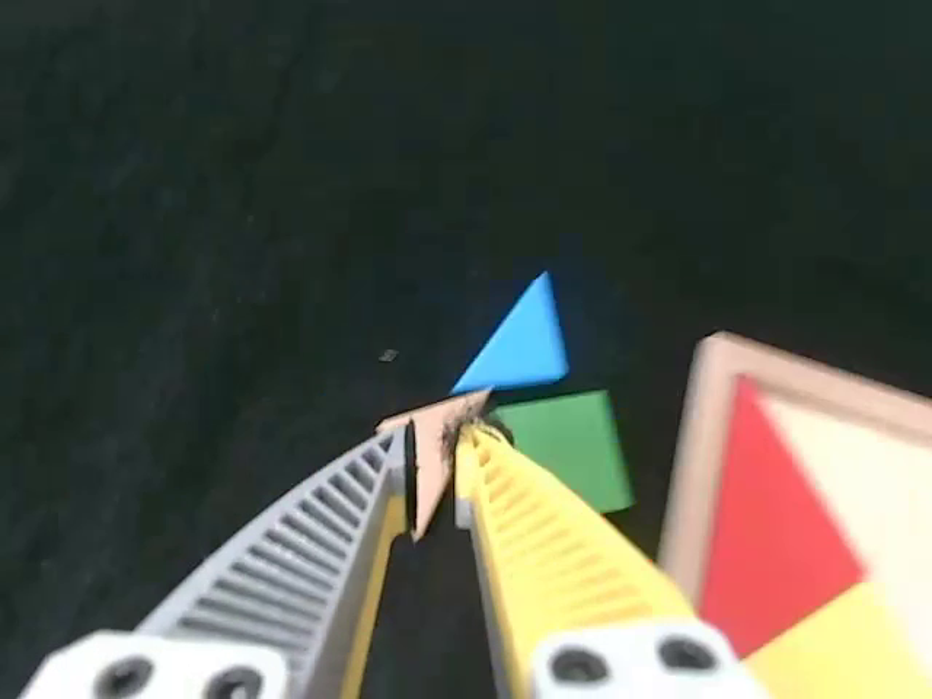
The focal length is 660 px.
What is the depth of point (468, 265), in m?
0.211
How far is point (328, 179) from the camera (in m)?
0.213
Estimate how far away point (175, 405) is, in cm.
18.9
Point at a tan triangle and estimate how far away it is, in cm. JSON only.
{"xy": [428, 469], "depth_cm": 18.9}
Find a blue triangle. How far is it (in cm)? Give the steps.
Location: (517, 345)
Endpoints: (495, 329), (560, 378)
Apparent span = sqrt((560 - 495)^2 + (378 - 329)^2) = 81 px
True span ≈ 2.5 cm
Depth = focal length * true span / apparent span = 660 * 2.5 / 81 = 20.4 cm
